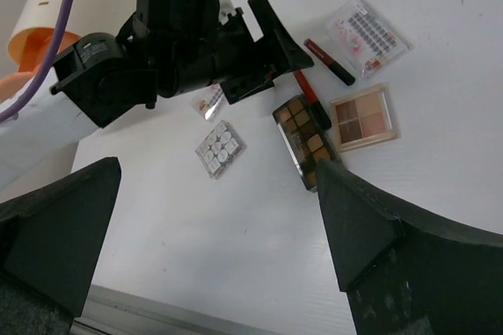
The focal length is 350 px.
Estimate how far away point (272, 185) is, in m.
0.461
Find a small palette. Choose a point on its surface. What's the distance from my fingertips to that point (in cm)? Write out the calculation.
Where the fingertips would meet: pixel (215, 166), depth ≈ 14.9 cm
Small palette: pixel (360, 118), depth ≈ 40.6 cm
Forward = object depth − fingertip depth = 40.6 − 14.9 = 25.7 cm
Right of the fingertips ≈ 16.1 cm
Down from the fingertips ≈ -2.4 cm
Total distance = √(forward² + right² + down²) = √(25.7² + 16.1² + (-2.4)²) = 30.4 cm
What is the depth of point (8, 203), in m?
0.093
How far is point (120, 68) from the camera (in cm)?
28.6
